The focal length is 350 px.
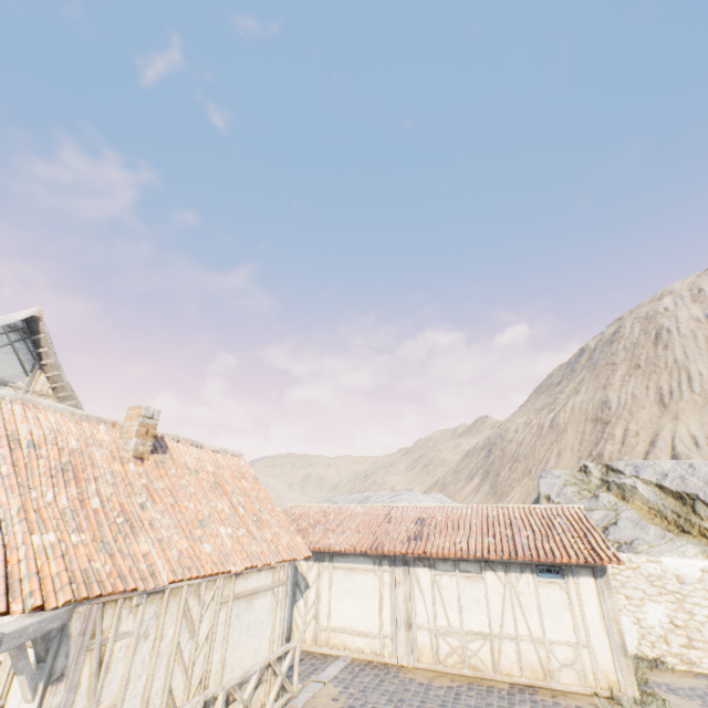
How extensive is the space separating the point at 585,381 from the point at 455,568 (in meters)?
61.9

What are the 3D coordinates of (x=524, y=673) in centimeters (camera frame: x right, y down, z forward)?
(463, 865, 959)

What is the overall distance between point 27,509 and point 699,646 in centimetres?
1757

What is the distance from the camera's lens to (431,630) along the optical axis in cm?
1068

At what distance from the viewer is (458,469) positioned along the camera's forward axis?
70688 millimetres

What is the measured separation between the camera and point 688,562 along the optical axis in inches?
456

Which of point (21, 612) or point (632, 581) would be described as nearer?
point (21, 612)

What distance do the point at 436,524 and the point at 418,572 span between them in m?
1.78

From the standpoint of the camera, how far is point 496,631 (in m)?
10.1

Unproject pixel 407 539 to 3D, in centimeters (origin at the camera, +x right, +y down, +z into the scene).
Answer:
(178, 615, 1175)

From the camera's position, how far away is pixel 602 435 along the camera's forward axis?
43812 millimetres

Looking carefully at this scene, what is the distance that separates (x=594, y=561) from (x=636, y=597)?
4571 millimetres

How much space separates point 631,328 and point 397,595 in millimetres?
73383

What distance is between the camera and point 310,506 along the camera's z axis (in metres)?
16.5

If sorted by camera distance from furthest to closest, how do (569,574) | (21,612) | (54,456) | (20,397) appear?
1. (569,574)
2. (20,397)
3. (54,456)
4. (21,612)

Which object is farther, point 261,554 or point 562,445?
point 562,445

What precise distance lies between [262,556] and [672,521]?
17.8 m

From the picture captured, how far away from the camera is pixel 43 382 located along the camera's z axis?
12.1m

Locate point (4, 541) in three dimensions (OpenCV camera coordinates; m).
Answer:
(-4.55, 2.44, 4.61)

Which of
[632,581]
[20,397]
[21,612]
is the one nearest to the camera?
[21,612]

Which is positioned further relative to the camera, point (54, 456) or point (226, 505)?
point (226, 505)

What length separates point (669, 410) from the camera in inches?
1593

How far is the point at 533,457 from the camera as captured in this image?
50375mm
